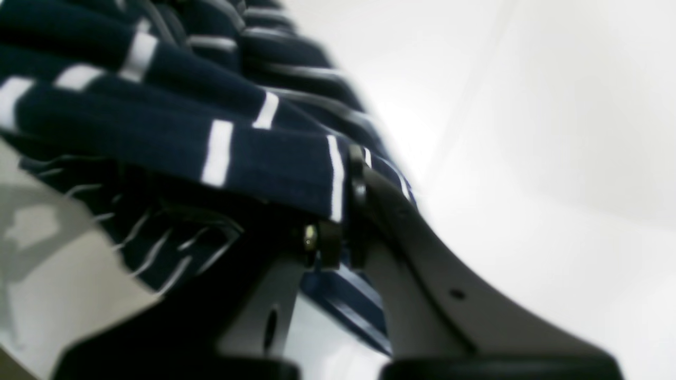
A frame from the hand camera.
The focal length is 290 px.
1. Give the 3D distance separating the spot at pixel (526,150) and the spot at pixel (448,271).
26.2 centimetres
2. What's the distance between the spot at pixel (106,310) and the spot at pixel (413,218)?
29.1 centimetres
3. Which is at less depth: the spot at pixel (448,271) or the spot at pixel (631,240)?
The spot at pixel (448,271)
